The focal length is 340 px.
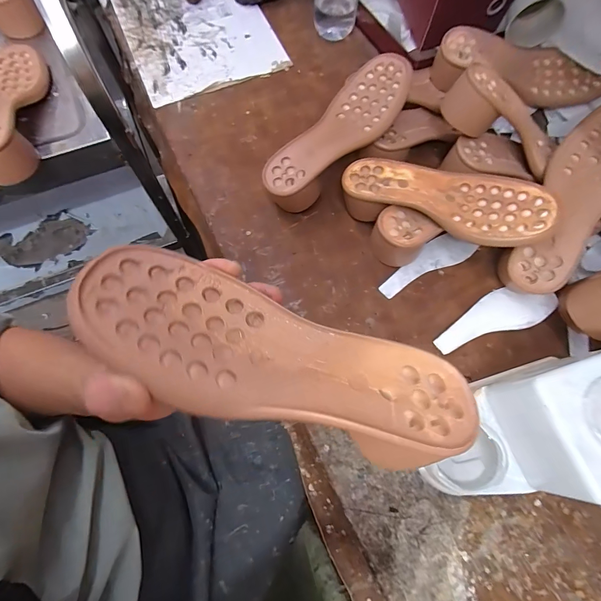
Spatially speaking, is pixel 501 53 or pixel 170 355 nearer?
pixel 170 355

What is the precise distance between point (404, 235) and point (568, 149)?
0.217m

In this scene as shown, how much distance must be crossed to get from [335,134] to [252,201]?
0.140 m

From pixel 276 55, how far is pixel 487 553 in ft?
2.391

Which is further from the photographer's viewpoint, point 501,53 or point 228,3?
point 228,3

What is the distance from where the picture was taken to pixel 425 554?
0.332m

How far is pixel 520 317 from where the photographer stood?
1.331 ft

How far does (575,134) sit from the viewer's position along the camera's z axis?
39.7cm

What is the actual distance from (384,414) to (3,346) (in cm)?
36.9

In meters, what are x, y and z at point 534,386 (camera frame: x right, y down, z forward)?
(0.198, 0.073, 0.284)

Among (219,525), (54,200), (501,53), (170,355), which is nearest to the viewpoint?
(170,355)

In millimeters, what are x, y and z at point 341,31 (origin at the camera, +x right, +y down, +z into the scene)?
(72, -467, 582)

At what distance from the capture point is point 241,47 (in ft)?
1.885

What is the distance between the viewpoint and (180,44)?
1.853 feet

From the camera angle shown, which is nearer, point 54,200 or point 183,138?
point 183,138

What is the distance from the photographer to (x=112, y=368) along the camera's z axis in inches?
6.91

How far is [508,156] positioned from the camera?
0.440 m

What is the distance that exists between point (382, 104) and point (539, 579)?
0.557m

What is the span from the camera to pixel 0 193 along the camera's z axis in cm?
47.2

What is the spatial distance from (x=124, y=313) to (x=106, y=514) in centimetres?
21.8

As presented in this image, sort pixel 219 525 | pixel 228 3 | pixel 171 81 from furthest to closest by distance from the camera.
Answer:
1. pixel 228 3
2. pixel 171 81
3. pixel 219 525

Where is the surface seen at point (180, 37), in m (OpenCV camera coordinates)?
(-0.205, -0.448, 0.572)

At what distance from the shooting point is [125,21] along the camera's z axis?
0.581m
